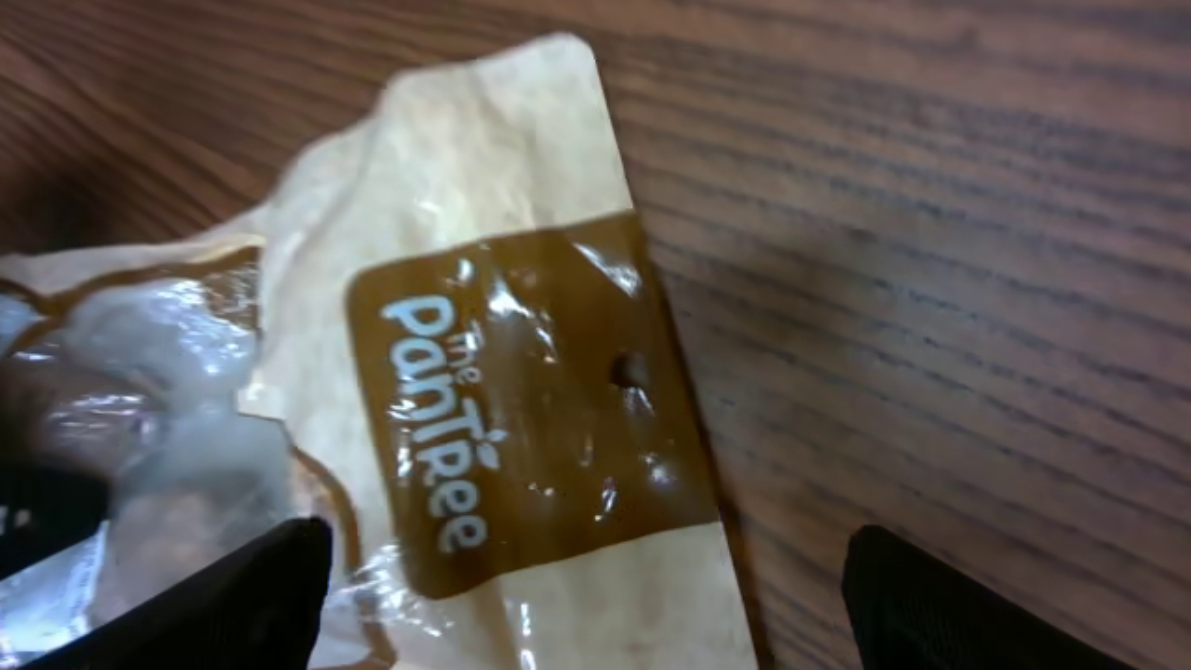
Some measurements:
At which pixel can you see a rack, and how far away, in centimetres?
This photo doesn't show any rack.
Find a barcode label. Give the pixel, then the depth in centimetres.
I don't see the barcode label anywhere in the frame.
What's the actual width across the brown Pantree label at (531, 401)? In centimetres, please. Reply in plain English.
Around 7.0cm across.
